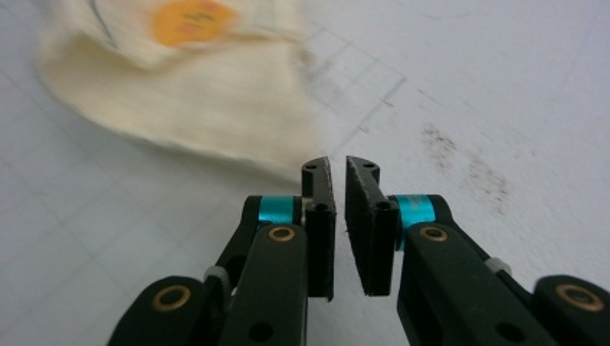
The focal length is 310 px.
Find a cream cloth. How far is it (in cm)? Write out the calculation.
Position in the image: (209, 98)
Edge pixels: (48, 87), (304, 87)
Size in pixels = 304 - 48 = 256 px
True size ≈ 12.4 cm
Distance from the camera = focal length * true size / size in pixels = 310 * 12.4 / 256 = 15.0 cm
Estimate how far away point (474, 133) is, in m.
0.162
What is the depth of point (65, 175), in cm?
12.9
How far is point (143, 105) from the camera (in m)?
0.146
